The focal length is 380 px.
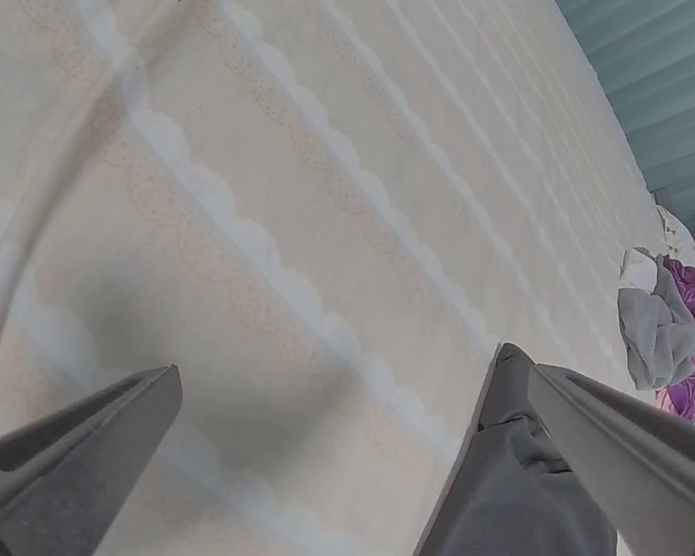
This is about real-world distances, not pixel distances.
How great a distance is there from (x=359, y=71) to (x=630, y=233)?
2.425 ft

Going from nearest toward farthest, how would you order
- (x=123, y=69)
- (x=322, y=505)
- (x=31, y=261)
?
(x=31, y=261)
(x=123, y=69)
(x=322, y=505)

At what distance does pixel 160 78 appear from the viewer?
0.136 m

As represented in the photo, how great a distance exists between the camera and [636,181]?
939 mm

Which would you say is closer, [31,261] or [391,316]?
[31,261]

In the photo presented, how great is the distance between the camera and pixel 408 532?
190mm

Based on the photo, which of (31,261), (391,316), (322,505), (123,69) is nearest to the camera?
(31,261)

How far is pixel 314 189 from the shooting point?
0.597ft

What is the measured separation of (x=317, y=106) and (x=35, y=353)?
0.169 m

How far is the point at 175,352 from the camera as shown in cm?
13.3

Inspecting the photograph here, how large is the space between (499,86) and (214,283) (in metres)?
0.366

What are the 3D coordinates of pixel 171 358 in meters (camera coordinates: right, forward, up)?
(-0.062, 0.131, -0.030)

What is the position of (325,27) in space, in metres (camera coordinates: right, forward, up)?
(-0.014, 0.201, 0.153)

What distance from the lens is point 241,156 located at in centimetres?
15.8

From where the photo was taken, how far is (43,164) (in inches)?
4.13

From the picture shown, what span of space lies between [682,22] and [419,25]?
1.495m

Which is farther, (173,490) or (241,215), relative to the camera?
(241,215)

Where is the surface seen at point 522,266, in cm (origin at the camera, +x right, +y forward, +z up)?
(14.9, 31.0, 0.5)

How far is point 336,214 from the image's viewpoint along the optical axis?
0.189m

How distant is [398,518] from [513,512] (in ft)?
0.300

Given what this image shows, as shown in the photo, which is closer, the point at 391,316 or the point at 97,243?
the point at 97,243

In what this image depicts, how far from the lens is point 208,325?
14.2 cm

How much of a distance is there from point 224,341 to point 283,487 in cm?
6.6
